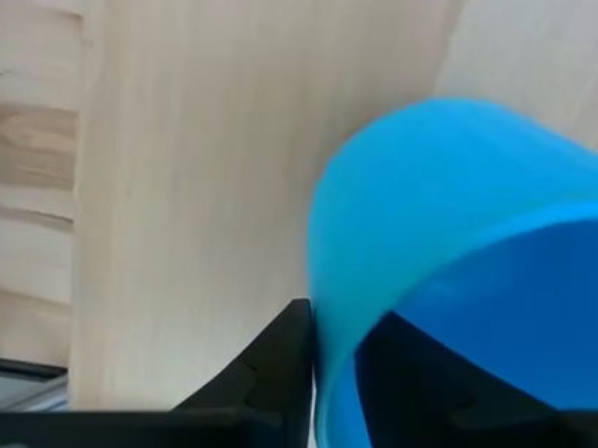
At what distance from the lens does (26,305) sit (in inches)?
14.03

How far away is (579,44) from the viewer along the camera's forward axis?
146mm

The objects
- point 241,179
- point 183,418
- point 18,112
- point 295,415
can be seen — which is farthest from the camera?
point 18,112

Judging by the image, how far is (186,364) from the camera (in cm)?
19.4

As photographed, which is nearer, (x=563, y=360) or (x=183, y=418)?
(x=183, y=418)

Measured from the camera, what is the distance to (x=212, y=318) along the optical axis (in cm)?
18.4

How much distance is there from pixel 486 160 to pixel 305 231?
0.254 ft

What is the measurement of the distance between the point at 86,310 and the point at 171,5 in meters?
0.117

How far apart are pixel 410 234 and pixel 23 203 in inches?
12.29

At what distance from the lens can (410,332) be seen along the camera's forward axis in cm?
8.5

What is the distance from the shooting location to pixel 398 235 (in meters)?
0.091

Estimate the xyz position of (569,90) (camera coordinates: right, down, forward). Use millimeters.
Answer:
(86, -42, 152)

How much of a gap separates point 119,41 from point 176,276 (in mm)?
82

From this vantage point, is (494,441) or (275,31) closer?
(494,441)

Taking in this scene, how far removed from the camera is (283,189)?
16.1cm

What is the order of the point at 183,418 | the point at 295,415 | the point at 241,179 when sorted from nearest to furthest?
the point at 183,418
the point at 295,415
the point at 241,179

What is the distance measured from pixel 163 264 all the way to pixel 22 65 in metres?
0.192

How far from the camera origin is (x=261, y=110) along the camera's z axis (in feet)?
0.490

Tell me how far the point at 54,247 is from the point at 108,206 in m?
0.207

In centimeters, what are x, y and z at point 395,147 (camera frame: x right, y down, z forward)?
(2.6, -2.1, 12.9)

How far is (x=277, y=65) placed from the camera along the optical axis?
5.65 inches

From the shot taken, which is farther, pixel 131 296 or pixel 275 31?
pixel 131 296

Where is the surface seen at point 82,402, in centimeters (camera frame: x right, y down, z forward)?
(-9.6, 7.9, 20.2)
